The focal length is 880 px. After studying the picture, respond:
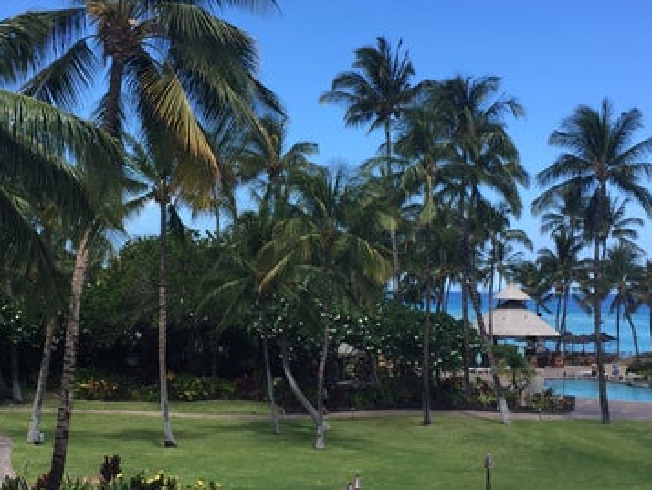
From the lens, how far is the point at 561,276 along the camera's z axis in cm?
6475

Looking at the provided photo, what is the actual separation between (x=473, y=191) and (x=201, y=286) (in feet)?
32.7

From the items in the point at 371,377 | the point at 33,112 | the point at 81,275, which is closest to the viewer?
the point at 33,112

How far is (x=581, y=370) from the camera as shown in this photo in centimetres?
5772

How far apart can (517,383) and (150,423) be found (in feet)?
53.6

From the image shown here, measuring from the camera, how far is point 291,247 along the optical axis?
22160mm

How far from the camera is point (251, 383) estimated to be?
3441cm

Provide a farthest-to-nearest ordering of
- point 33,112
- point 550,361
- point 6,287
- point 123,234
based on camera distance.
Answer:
point 550,361 > point 6,287 > point 123,234 > point 33,112

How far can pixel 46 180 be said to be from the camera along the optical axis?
10.7 metres

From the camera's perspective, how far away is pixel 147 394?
32.2 m

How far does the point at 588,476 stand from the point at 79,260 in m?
12.9

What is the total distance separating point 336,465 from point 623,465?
7180 mm

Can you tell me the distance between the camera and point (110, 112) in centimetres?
1202

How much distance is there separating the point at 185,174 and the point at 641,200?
23515 millimetres

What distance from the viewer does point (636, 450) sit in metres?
24.7

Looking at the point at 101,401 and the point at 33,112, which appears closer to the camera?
the point at 33,112

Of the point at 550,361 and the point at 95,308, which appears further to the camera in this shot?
the point at 550,361

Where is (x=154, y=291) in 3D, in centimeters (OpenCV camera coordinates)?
(-626, 170, 3173)

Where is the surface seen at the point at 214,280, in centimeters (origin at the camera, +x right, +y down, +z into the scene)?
(-354, 113, 2782)

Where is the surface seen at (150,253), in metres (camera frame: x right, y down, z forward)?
(-6.61, 0.31, 32.82)

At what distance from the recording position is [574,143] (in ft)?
105

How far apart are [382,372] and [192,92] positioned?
91.5ft

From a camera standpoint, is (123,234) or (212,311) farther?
(212,311)
